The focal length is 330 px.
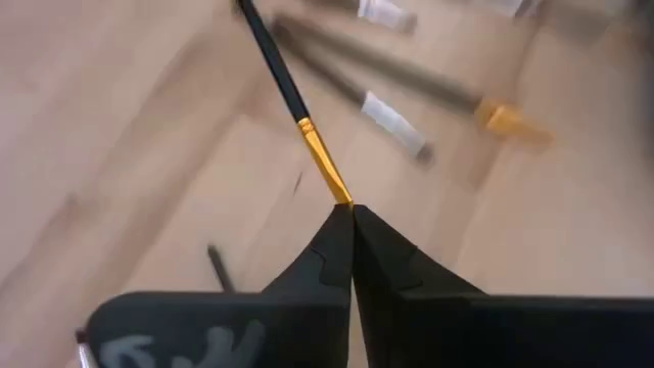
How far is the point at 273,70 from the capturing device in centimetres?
19.1

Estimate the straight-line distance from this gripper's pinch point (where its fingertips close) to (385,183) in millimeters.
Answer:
70

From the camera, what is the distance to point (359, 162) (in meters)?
0.176

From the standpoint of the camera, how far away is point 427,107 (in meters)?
0.188

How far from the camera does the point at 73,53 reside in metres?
0.191

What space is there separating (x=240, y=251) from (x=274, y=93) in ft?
0.293

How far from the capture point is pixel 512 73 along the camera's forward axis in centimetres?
19.6

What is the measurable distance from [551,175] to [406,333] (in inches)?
6.59

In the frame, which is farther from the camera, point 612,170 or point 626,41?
point 626,41

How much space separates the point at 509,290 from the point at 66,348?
206 millimetres

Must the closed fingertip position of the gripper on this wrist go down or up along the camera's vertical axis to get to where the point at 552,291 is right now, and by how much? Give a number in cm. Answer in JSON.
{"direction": "down", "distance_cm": 3.3}

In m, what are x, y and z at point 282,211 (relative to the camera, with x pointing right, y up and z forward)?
(-0.021, -0.013, 0.167)

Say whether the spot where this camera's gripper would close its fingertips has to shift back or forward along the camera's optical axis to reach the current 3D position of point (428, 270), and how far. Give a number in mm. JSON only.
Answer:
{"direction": "back", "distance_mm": 44}

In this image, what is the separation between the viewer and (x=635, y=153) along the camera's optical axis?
183mm

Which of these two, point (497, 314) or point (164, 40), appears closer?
point (497, 314)

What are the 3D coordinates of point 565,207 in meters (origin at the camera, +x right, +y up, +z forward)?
(0.127, -0.011, 0.173)

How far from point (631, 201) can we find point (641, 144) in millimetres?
37

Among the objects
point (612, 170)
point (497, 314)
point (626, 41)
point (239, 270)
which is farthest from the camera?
point (626, 41)

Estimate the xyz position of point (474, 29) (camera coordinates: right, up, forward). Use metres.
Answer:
(0.094, 0.098, 0.205)

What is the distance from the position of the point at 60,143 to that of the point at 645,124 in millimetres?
326

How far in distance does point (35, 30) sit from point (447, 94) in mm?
246

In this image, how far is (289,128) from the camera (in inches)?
7.13

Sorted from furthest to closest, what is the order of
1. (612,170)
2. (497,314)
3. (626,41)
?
(626,41) → (612,170) → (497,314)

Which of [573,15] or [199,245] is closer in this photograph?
[199,245]

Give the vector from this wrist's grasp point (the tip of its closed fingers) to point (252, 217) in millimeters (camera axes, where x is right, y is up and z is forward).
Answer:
(-46, 3, 57)

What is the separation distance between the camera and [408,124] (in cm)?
18.4

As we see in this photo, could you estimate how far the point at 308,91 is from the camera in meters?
0.188
